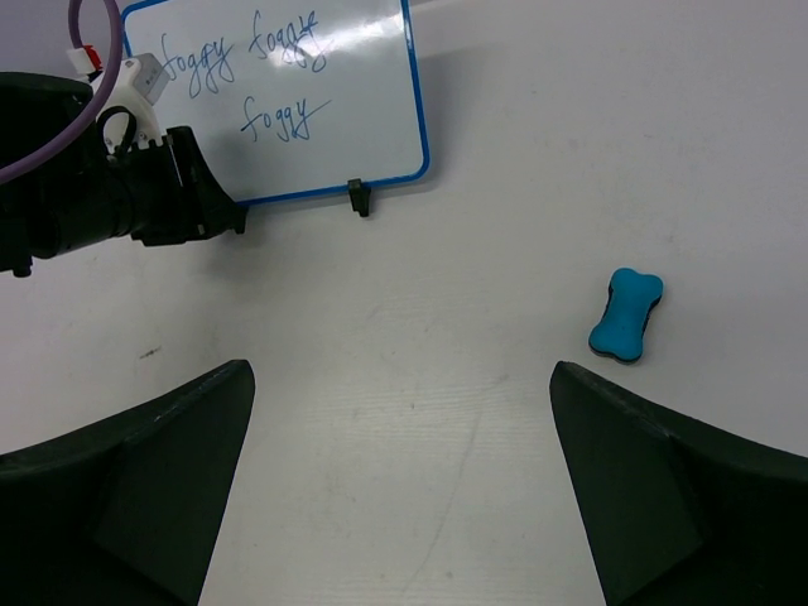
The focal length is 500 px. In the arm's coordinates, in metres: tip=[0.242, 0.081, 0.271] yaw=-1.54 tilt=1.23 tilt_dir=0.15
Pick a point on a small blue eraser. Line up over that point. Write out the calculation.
Small blue eraser: at (635, 293)
Going straight down, the gripper lands at: (506, 434)
Offset right in the picture ≈ 0.107 m
Offset up in the picture ≈ 0.102 m
Picture right, in the arm's axes = (cos(yaw), sin(yaw)) = (cos(-1.54), sin(-1.54)) = (0.031, -1.000)
Picture up, in the arm's axes = (-sin(yaw), cos(yaw)) = (1.000, 0.031)
Move = offset right × picture right + offset up × picture up = 0.107 × (0.031, -1.000) + 0.102 × (1.000, 0.031) = (0.105, -0.104) m
Goal = tip + move = (0.242, 0.081) + (0.105, -0.104) = (0.347, -0.023) m
Distance to move = √(0.105² + (-0.104)²) = 0.148 m
Lined up before moving (within 0.02 m)? 0.148 ≥ 0.02, so no
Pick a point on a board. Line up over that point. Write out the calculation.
Board: at (296, 94)
Going straight down, the gripper lands at: (506, 434)
Offset right in the picture ≈ -0.170 m
Offset up in the picture ≈ 0.316 m
Picture right, in the arm's axes = (cos(yaw), sin(yaw)) = (cos(-1.54), sin(-1.54)) = (0.031, -1.000)
Picture up, in the arm's axes = (-sin(yaw), cos(yaw)) = (1.000, 0.031)
Move = offset right × picture right + offset up × picture up = -0.170 × (0.031, -1.000) + 0.316 × (1.000, 0.031) = (0.311, 0.180) m
Goal = tip + move = (0.242, 0.081) + (0.311, 0.180) = (0.553, 0.261) m
Distance to move = √(0.311² + 0.180²) = 0.359 m
Lined up before moving (within 0.02 m)? 0.359 ≥ 0.02, so no
